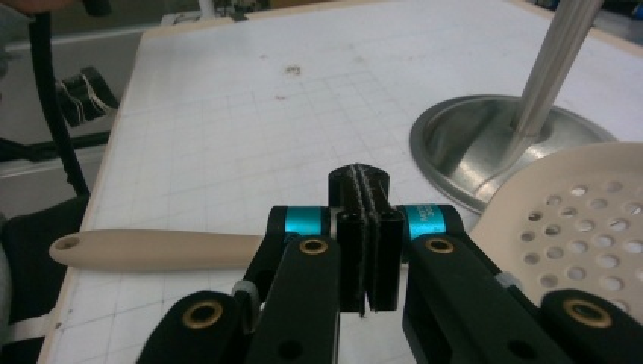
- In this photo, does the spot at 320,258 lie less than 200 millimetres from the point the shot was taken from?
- Yes.
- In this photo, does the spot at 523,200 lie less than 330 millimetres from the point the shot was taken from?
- Yes.
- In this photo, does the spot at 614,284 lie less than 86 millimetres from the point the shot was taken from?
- No.
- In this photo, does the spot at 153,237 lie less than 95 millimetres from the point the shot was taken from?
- No.
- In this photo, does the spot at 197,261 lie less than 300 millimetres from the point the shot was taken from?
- Yes.
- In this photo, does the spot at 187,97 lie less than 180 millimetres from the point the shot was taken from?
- No.
